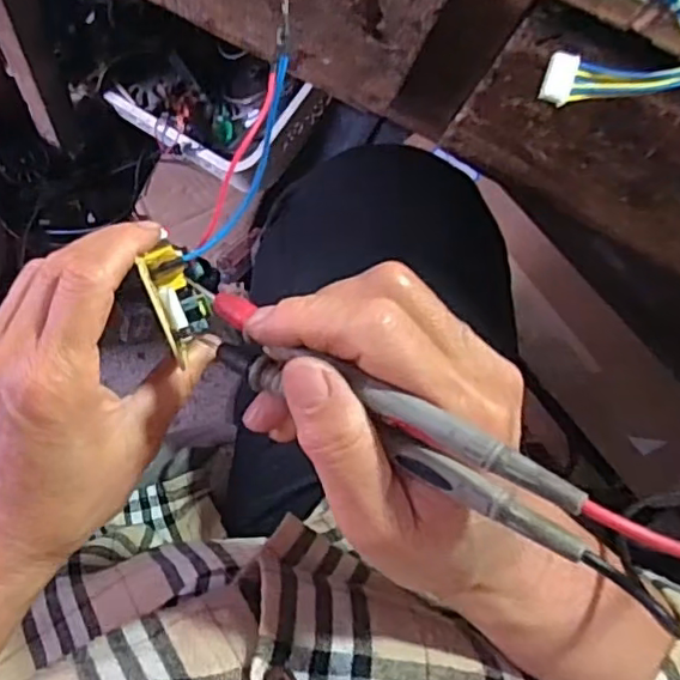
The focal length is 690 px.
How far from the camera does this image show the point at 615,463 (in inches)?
25.43

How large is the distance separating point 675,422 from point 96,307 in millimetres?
526

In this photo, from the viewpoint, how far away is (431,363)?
0.220m

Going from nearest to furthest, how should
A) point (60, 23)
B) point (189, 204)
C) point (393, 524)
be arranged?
1. point (393, 524)
2. point (60, 23)
3. point (189, 204)

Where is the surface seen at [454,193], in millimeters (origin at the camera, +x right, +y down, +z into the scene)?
(69, -99, 463)

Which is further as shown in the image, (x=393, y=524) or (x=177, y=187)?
(x=177, y=187)

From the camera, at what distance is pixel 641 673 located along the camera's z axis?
0.983ft

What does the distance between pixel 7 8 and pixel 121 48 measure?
18.1 cm

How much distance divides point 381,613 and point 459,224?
25.0 centimetres

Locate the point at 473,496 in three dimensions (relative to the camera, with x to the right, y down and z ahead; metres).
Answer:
(0.035, 0.043, 0.219)

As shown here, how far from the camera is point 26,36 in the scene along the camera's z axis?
676mm

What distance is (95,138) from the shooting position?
0.917 m

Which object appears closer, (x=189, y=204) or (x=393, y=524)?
(x=393, y=524)

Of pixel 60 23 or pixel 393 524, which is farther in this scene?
pixel 60 23

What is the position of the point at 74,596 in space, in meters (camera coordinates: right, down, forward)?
(-0.148, 0.139, 0.375)

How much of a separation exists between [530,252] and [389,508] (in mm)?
455

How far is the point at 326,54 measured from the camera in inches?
16.79

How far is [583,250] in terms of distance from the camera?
683 millimetres

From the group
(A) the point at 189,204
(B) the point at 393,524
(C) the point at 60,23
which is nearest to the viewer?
(B) the point at 393,524

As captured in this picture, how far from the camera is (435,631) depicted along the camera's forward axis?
306mm

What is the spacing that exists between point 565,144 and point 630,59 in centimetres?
7.1

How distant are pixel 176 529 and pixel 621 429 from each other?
0.376 meters

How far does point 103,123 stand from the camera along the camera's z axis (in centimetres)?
91.8
